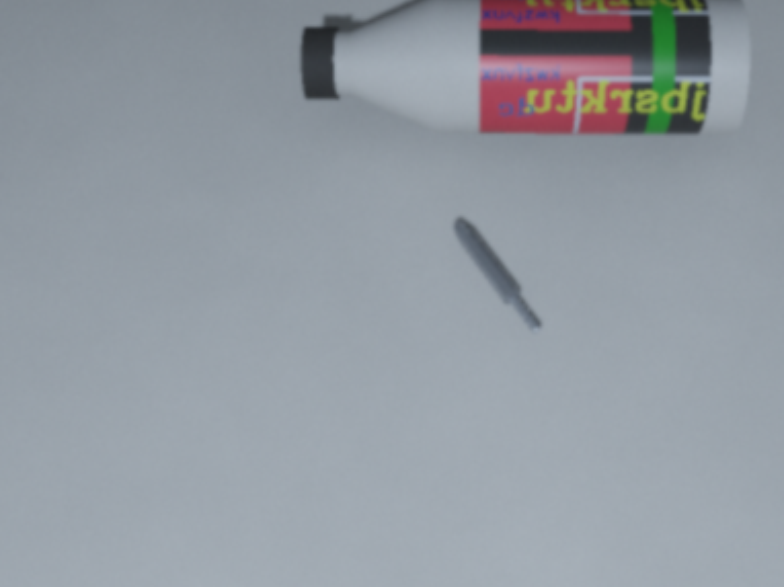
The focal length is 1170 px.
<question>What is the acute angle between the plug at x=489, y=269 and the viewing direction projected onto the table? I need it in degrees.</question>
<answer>23°.</answer>
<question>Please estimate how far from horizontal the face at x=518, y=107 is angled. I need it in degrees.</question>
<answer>86°.</answer>
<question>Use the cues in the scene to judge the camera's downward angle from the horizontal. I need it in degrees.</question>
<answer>52°.</answer>
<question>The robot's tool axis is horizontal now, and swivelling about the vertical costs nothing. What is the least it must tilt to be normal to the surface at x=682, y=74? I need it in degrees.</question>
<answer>34°.</answer>
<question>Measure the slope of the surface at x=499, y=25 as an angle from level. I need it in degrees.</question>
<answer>16°.</answer>
